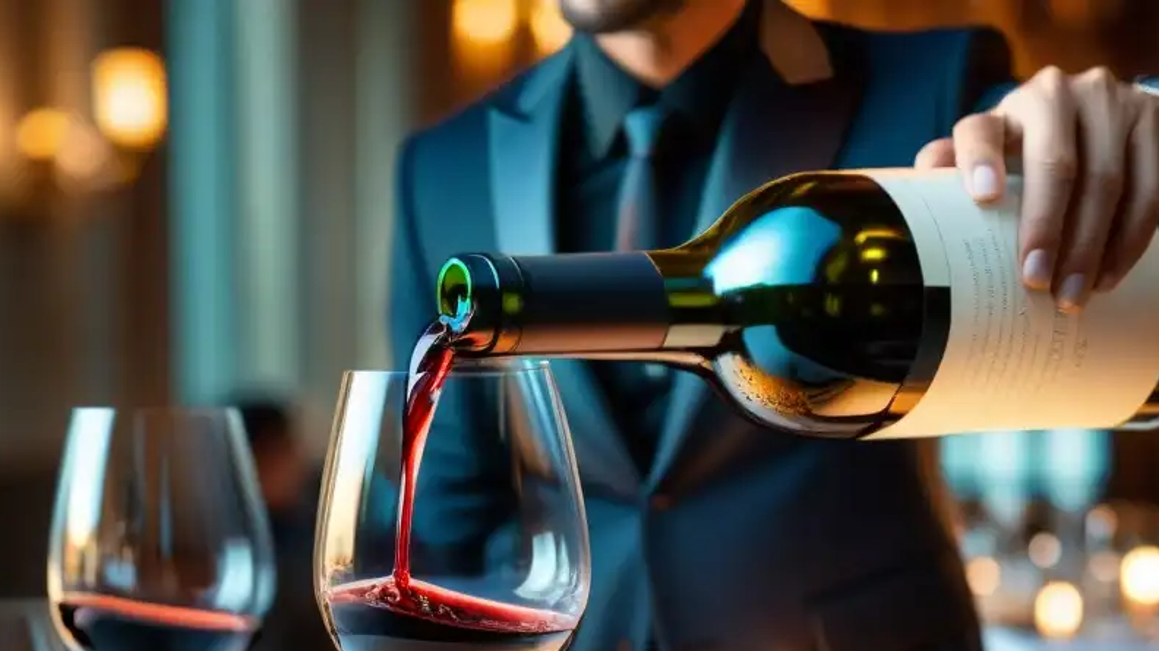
* **camera depth of the suit lapel at (x=536, y=236):** 2.02 meters
* **far object the point at (x=982, y=381) vs the point at (x=713, y=174):** The point at (x=713, y=174)
* **the point at (x=741, y=84) depth value:** 2.03 meters
* **distance the suit lapel at (x=536, y=236) to the point at (x=713, y=174):** 0.13 meters
* **depth at the point at (x=659, y=149):** 2.05 meters
* **the point at (x=982, y=381) distance from the point at (x=741, y=84):** 0.70 meters
